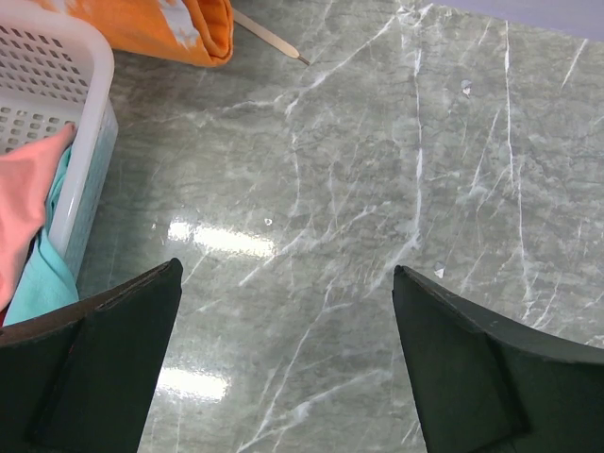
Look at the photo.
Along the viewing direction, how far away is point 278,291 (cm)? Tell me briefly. Estimated at 35.4 cm.
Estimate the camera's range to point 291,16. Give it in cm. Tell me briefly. Somewhere near 38.6 cm.
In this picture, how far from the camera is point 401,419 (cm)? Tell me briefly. Maybe 34.7 cm.
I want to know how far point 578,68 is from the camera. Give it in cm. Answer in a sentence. The camera is 40.0 cm from point 578,68.
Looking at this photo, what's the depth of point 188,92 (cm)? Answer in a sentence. It's 37.0 cm away.
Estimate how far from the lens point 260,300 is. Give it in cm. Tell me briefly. 35.2 cm, roughly.
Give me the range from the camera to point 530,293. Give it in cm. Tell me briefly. 36.9 cm from the camera.
